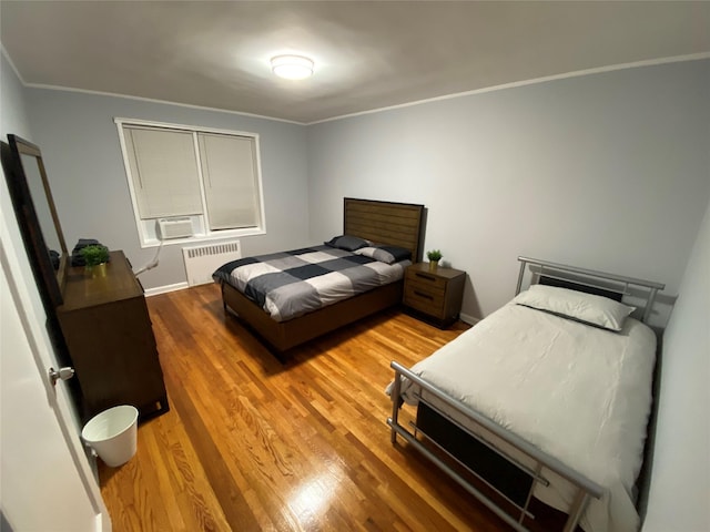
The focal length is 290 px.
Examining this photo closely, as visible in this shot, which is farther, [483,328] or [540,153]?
[540,153]

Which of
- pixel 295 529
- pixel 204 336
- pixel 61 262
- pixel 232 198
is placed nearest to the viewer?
pixel 295 529

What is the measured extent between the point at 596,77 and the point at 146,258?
4814 mm

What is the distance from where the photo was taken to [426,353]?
8.91 feet

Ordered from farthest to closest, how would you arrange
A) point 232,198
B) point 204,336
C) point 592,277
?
point 232,198, point 204,336, point 592,277

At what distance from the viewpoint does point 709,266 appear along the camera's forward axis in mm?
1341

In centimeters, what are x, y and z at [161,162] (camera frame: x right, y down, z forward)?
(-237, -127, 357)

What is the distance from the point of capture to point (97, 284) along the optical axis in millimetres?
1911

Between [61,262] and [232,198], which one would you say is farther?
[232,198]

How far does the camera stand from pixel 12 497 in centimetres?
57

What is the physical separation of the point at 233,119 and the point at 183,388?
135 inches

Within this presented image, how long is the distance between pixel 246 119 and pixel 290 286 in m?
2.85

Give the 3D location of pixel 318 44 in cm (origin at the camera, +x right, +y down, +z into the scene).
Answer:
(-23, -139, 183)

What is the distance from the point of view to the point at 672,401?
1.19m

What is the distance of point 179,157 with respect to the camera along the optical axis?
368 centimetres

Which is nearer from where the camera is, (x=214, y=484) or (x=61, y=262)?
(x=214, y=484)

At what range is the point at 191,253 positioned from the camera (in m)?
3.95

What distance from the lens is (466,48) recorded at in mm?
1843

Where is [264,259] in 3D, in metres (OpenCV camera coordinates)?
(-1.03, -0.07, 3.31)

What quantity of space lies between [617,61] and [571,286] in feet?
5.40

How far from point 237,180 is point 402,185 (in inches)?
94.2

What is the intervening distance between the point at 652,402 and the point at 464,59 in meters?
2.37

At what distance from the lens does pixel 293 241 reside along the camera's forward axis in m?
5.08
